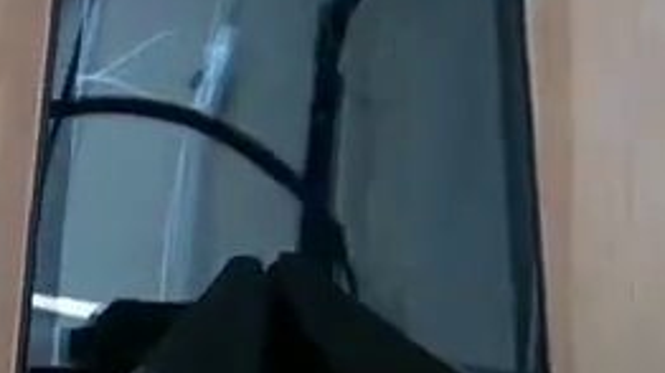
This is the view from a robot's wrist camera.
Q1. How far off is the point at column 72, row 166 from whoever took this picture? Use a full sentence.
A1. The distance between the lens and the point at column 72, row 166 is 112 mm.

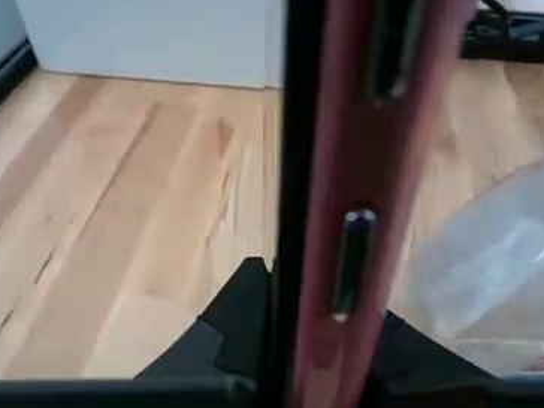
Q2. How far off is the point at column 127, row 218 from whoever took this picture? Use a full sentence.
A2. The distance between the lens and the point at column 127, row 218 is 330 mm.

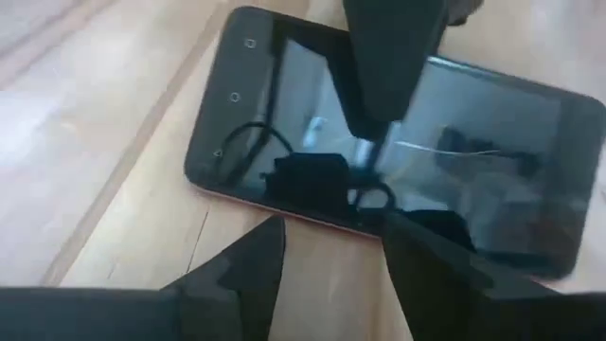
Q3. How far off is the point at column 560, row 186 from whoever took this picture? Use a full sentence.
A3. The distance between the lens and the point at column 560, row 186 is 119 mm.

